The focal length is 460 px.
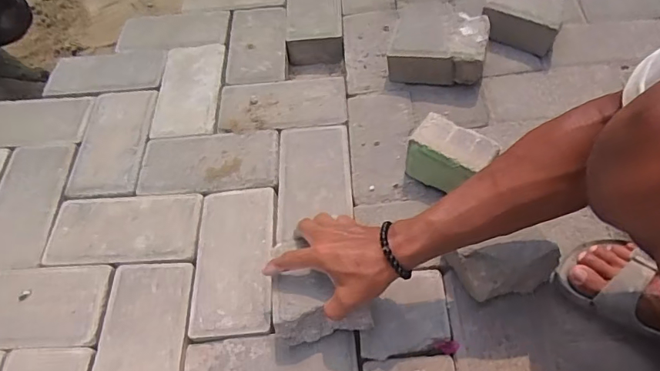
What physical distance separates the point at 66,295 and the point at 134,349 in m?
0.12

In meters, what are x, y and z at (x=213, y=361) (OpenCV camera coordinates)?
(-0.135, 0.204, 0.537)

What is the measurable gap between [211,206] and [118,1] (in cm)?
61.6

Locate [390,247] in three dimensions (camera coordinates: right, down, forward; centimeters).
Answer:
(5.9, 6.1, 45.1)

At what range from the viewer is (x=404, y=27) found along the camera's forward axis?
733 millimetres

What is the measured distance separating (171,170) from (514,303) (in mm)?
495

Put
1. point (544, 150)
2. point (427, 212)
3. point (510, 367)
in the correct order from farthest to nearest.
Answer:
point (510, 367), point (427, 212), point (544, 150)

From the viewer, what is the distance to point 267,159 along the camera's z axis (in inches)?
26.55

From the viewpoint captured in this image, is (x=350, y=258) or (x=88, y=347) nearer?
(x=350, y=258)

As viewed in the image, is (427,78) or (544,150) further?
(427,78)

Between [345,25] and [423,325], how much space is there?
21.37 inches

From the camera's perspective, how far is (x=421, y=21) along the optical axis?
2.426ft

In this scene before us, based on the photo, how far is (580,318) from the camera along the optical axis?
519 mm

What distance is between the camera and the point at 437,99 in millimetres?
721

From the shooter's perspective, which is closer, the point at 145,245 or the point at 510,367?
the point at 510,367

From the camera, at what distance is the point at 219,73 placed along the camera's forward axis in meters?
0.77

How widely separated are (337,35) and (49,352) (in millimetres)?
640

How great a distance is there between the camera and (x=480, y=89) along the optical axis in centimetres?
72.4

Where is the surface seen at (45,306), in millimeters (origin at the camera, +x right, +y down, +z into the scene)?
(-354, 151, 577)

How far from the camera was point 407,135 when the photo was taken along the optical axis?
2.271ft

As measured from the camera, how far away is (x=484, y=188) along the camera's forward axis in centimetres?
42.6

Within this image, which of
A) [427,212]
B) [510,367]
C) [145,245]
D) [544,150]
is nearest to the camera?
[544,150]

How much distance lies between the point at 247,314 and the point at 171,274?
11.8 cm
